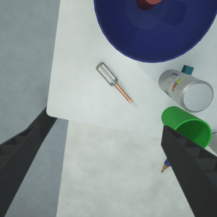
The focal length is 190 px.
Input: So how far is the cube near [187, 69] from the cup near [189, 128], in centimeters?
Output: That's roughly 12.7cm.
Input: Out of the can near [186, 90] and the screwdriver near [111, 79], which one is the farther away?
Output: The screwdriver is further.
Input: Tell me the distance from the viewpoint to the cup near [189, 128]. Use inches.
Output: Roughly 16.4in.
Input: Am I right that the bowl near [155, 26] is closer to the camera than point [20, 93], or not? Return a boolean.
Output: True
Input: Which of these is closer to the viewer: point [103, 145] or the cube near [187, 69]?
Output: The nearer one is the cube near [187, 69].
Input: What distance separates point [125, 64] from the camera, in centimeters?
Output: It's 40.8cm away.
